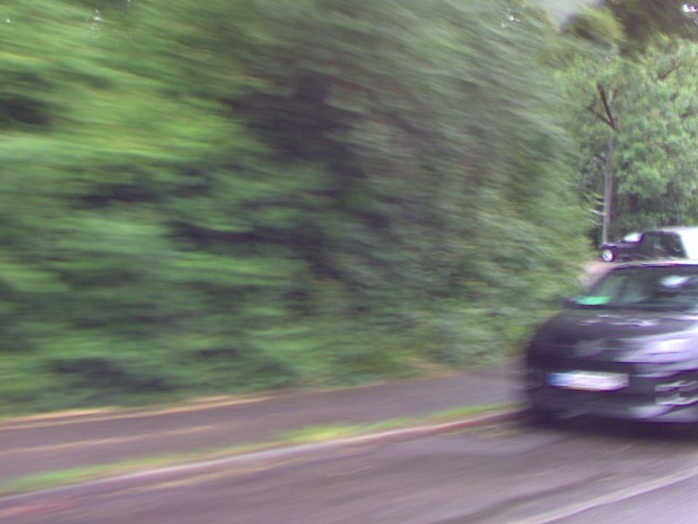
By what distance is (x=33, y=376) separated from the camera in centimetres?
731

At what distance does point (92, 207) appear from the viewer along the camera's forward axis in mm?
7410

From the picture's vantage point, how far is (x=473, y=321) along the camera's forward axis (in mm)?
12020

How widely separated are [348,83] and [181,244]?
220 centimetres

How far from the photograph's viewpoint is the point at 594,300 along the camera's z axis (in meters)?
9.19

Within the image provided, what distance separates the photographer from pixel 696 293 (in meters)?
10.7

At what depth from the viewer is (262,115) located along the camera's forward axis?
8.92 metres

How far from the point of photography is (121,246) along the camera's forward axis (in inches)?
285

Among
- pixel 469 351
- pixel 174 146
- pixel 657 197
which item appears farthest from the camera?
pixel 657 197

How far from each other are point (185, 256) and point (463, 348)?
4568 millimetres

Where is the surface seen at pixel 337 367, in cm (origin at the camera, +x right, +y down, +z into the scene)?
(-15, 108, 967)

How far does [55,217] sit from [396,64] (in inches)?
125

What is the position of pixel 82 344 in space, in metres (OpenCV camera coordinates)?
(-2.25, 0.68, 7.32)

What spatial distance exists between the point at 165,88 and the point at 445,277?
521cm

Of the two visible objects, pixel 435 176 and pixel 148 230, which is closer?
pixel 148 230

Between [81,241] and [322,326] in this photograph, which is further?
[322,326]

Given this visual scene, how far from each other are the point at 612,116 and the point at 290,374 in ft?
136

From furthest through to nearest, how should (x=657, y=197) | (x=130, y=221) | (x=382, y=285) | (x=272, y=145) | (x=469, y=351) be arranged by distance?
(x=657, y=197) > (x=469, y=351) > (x=382, y=285) > (x=272, y=145) > (x=130, y=221)

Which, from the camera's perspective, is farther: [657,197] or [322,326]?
[657,197]

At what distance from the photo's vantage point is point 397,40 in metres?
7.61

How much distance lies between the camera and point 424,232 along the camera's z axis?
11.1 metres

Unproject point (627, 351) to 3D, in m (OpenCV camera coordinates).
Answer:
(2.29, 0.72, 8.04)

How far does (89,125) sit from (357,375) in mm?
3995
